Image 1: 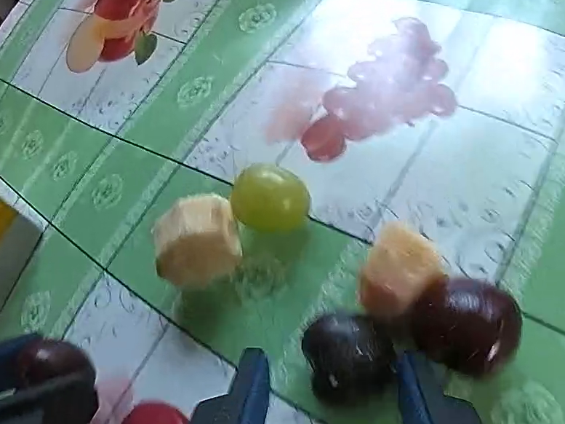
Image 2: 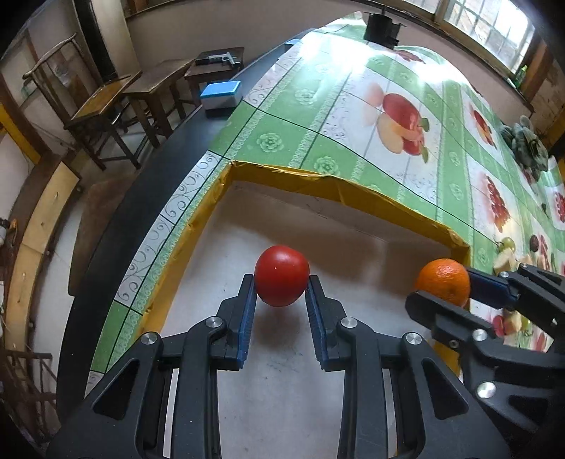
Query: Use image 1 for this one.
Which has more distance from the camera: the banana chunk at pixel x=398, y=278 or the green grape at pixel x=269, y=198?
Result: the green grape
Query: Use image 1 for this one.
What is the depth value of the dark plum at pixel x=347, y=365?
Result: about 4.6 inches
